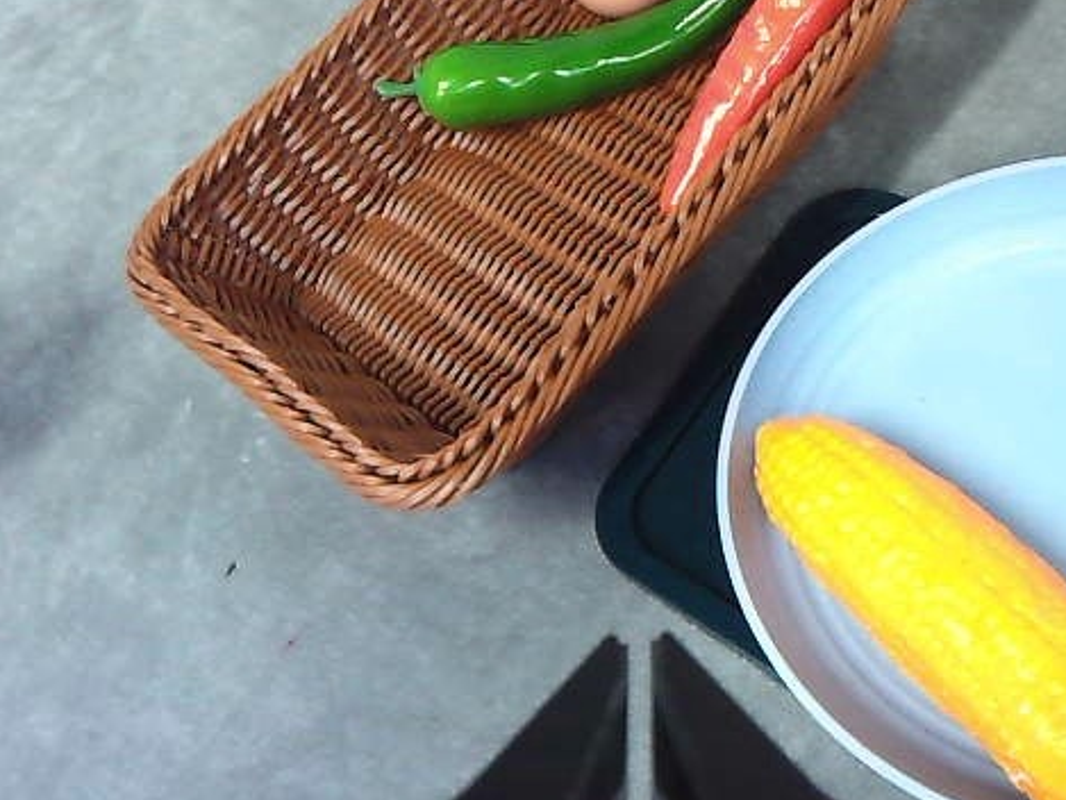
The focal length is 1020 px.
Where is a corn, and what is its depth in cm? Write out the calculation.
Location: (969, 612)
Edges: (902, 672), (1028, 546)
Size in the image = sqrt((1028 - 902)^2 + (672 - 546)^2) = 178 px
Physical size: about 4.5 cm
Distance from the camera = focal length * physical size / size in the image = 1020 * 4.5 / 178 = 25.8 cm
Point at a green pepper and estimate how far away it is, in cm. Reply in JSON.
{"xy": [573, 64], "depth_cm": 39.2}
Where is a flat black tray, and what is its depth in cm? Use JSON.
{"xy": [662, 503], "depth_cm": 33.2}
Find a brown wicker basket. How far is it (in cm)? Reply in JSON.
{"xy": [367, 242], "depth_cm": 42.1}
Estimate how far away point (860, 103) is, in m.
0.388
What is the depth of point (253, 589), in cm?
36.7
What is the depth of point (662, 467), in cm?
33.8
